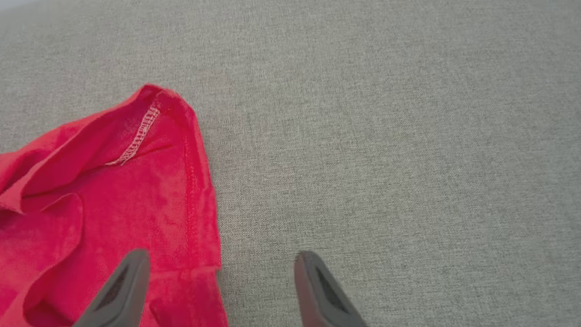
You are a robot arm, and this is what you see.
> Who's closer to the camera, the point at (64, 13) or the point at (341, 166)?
The point at (341, 166)
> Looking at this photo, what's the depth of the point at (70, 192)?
19 centimeters
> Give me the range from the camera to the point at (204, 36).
28 centimeters
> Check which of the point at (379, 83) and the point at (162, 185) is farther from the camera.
The point at (379, 83)
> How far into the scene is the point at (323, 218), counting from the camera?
20 centimeters
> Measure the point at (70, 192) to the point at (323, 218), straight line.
14 centimeters
